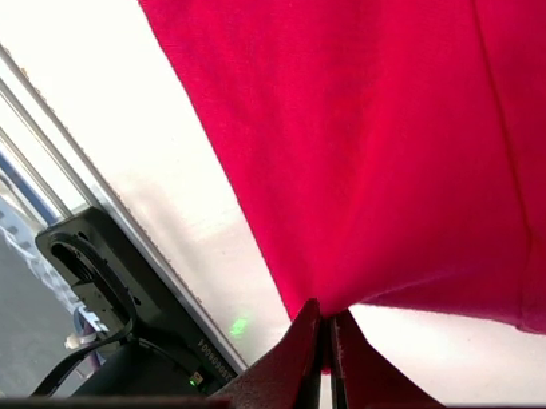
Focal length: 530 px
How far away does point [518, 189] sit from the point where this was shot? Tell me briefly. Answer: The scene depth at point [518, 189] is 132 mm.
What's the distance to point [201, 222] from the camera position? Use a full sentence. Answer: The estimated depth of point [201, 222] from the camera is 218 mm.
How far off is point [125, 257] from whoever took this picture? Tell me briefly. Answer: By my estimate, point [125, 257] is 260 mm from the camera.
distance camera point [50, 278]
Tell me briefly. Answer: The distance between the lens and point [50, 278] is 331 mm.
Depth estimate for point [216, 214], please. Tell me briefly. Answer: The distance from the camera to point [216, 214] is 209 mm.
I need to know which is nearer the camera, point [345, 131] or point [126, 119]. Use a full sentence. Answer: Of point [345, 131] and point [126, 119], the lower depth value goes to point [345, 131].
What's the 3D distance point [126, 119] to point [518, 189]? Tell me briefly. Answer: The 3D distance between point [126, 119] and point [518, 189] comes to 142 mm.
